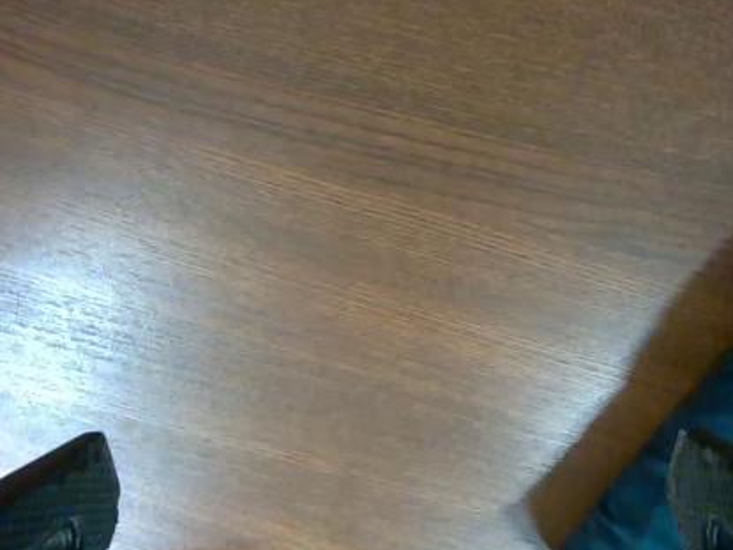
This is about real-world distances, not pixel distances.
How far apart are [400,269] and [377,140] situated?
63mm

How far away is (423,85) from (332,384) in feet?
0.527

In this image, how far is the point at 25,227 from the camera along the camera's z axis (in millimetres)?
307

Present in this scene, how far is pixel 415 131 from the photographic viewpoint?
0.830 feet

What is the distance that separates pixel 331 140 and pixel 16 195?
0.555 ft

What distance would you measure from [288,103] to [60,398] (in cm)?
22.6

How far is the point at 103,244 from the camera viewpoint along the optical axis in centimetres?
30.3

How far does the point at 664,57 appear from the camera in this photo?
224mm

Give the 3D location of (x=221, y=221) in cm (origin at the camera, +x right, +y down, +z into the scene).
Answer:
(-7.1, -2.6, 28.6)

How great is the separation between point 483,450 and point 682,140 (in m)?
0.184

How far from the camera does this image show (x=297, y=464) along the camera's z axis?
0.336 metres

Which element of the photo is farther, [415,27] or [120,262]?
[120,262]

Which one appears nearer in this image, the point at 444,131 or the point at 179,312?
the point at 444,131

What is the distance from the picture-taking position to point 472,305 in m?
0.280

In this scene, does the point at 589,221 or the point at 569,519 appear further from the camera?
the point at 569,519

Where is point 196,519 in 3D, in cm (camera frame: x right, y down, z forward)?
(-10.5, 15.2, 36.5)

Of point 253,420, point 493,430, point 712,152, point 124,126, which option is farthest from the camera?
point 253,420

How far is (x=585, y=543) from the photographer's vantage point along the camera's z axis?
291 mm

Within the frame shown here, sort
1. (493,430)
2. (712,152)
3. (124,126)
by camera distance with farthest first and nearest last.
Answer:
(493,430), (124,126), (712,152)

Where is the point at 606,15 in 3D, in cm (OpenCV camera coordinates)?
(9.7, -10.5, 22.3)

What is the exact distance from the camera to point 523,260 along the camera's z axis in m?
0.267

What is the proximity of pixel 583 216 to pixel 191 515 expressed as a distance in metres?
0.293

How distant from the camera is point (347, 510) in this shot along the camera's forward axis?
0.342 metres
